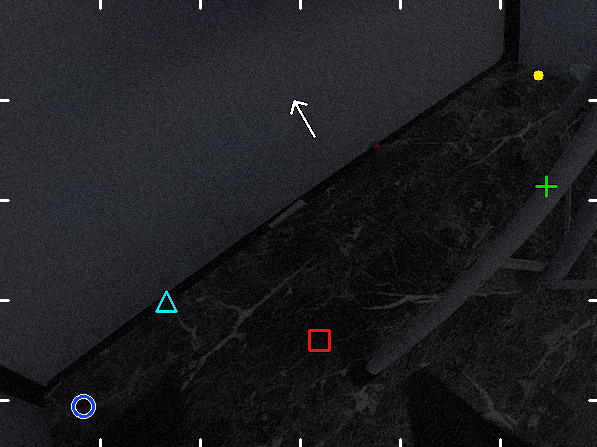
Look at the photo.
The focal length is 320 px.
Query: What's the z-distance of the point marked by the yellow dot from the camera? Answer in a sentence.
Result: In camera coordinates, the point marked by the yellow dot has a depth of 18.9in.
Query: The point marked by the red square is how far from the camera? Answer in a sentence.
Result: In this image, the depth of the point marked by the red square is roughly 12.0in.
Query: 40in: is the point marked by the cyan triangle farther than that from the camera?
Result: Nope
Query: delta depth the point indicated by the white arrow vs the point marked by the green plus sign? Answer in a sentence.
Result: The depth gap between the point marked by the green plus sign and the farther point indicated by the white arrow is 9.9in.
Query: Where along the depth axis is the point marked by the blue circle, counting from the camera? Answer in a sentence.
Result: The estimated depth of the point marked by the blue circle from the camera is 12.5in.
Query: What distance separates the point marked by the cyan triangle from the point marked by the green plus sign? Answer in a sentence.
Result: The Euclidean distance from the point marked by the cyan triangle to the point marked by the green plus sign measures 17.0in.
